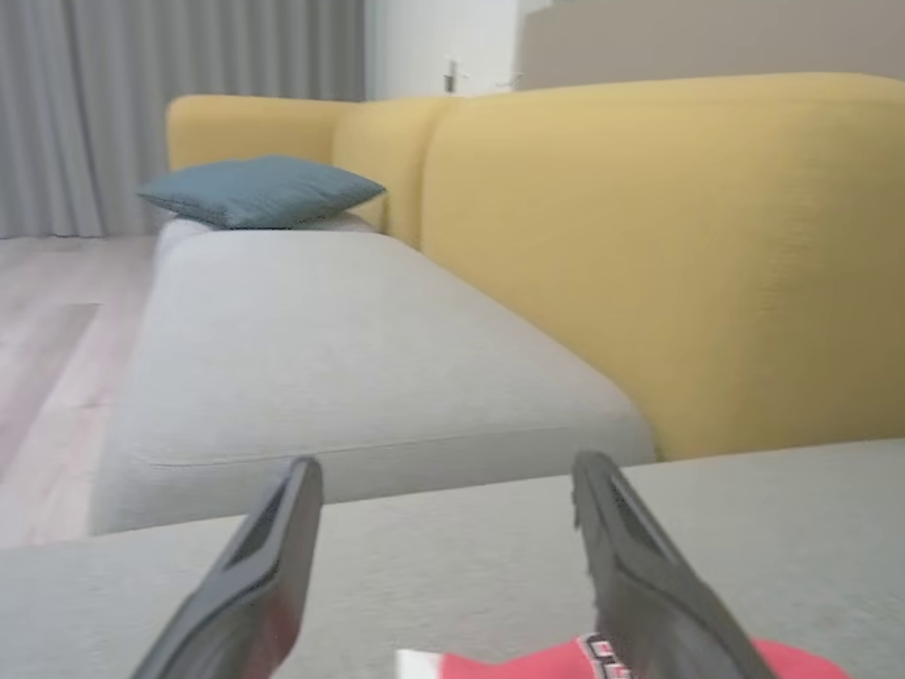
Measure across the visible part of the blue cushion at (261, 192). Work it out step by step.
True size ≈ 64.5 cm
Opposite edges: (140, 192), (385, 192)
Size in pixels = 385 - 140 = 245 px
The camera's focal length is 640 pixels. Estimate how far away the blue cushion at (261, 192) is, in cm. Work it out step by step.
Distance from the camera = focal length · true size / size in pixels = 640 · 64.5 / 245 = 168.5 cm
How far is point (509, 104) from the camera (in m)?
1.170
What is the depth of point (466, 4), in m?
1.991
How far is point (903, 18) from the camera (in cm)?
73.7
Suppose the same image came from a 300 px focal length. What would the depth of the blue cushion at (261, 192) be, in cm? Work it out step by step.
Distance from the camera = focal length · true size / size in pixels = 300 · 64.5 / 245 = 79.0 cm
